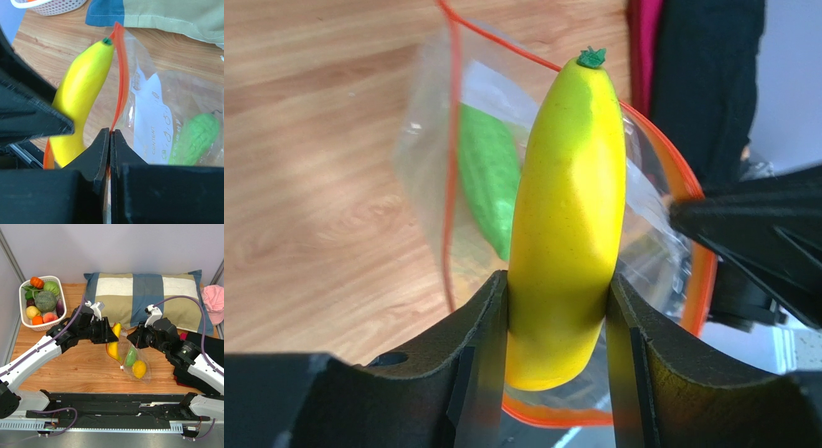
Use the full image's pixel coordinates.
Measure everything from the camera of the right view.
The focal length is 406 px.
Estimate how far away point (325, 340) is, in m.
0.300
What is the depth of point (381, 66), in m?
0.301
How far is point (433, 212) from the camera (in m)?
0.341
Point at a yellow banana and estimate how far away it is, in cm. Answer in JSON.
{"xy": [569, 215], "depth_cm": 11.4}
